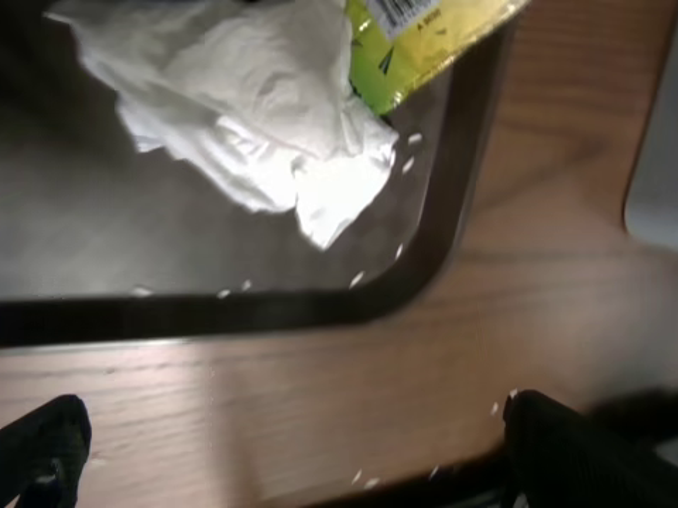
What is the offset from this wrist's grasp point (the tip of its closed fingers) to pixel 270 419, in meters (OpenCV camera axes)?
(-0.024, 0.048, 0.128)

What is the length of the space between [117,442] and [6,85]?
0.488 ft

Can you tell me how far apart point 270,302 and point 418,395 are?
0.11 metres

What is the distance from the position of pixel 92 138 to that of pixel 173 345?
88 mm

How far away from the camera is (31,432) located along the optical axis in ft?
0.23

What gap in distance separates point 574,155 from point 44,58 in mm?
236

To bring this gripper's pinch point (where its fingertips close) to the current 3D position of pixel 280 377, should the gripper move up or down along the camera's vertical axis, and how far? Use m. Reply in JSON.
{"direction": "down", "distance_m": 0.025}

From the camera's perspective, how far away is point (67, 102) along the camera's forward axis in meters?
0.14

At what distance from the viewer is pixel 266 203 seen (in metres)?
0.17

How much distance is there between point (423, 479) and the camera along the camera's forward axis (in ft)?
0.95

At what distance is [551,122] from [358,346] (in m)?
0.14

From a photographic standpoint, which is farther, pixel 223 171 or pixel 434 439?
pixel 434 439

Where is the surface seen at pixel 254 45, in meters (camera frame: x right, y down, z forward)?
(-0.026, -0.063, 0.138)

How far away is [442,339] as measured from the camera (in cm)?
25.2

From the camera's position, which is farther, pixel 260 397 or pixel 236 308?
pixel 260 397

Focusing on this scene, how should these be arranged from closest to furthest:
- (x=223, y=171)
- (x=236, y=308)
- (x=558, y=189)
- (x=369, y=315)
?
(x=223, y=171), (x=236, y=308), (x=369, y=315), (x=558, y=189)

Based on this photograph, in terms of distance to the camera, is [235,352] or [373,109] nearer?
[373,109]

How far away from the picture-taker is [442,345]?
253mm

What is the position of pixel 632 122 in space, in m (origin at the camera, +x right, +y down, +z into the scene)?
(0.151, -0.068, 0.250)

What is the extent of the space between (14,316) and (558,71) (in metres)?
0.25

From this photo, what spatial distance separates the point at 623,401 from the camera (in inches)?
13.93

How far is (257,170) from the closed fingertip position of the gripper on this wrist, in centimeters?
9.4

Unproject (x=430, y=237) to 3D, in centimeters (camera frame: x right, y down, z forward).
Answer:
(4.1, -0.7, 21.6)

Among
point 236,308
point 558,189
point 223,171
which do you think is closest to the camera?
point 223,171

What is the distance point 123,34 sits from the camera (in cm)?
12.4

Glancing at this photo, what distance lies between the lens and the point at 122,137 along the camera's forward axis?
0.15 meters

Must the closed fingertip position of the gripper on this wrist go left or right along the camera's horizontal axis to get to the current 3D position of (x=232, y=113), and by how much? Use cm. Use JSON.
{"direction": "left", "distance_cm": 2.5}
